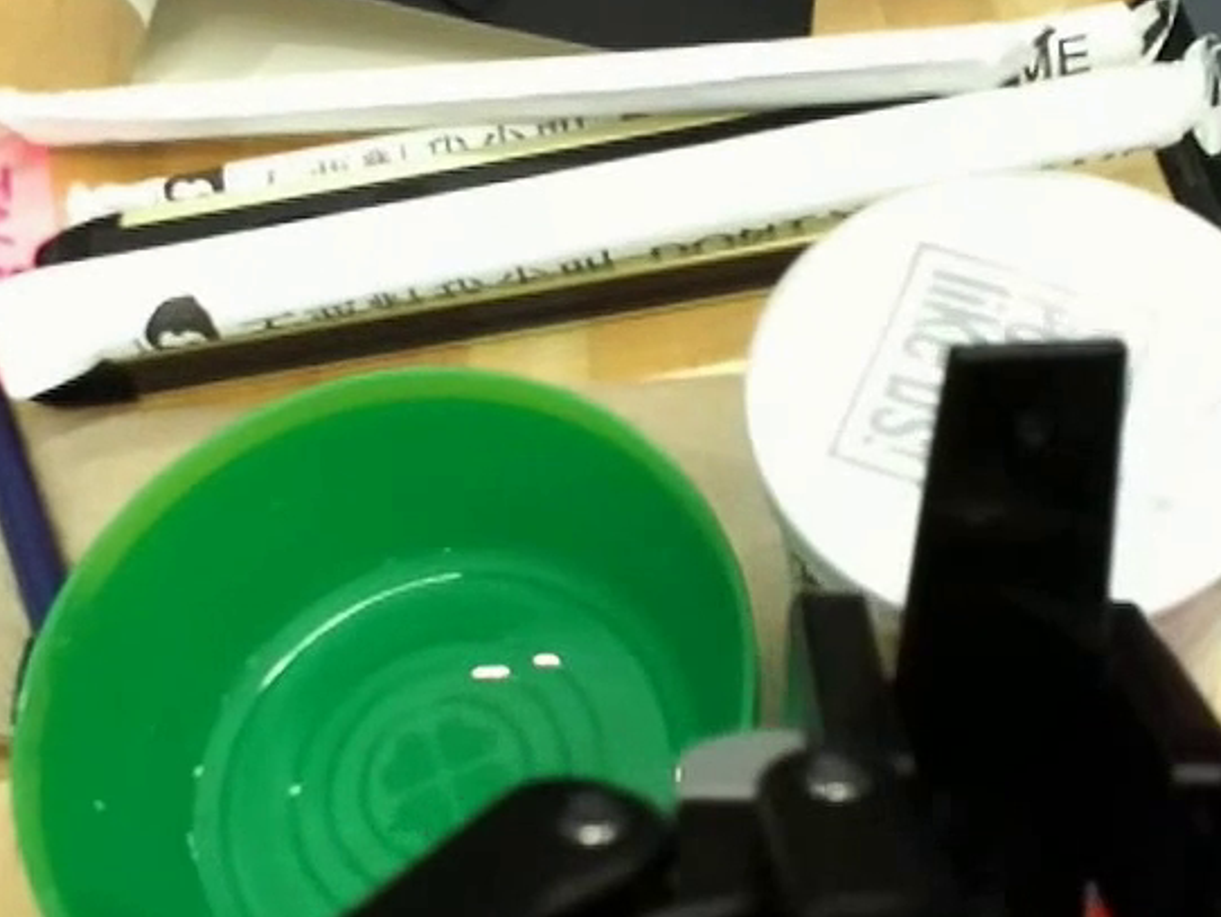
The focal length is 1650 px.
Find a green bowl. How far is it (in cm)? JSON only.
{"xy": [404, 611], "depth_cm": 31.2}
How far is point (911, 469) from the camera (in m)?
0.231
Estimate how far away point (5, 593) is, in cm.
33.7
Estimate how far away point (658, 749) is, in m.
0.297
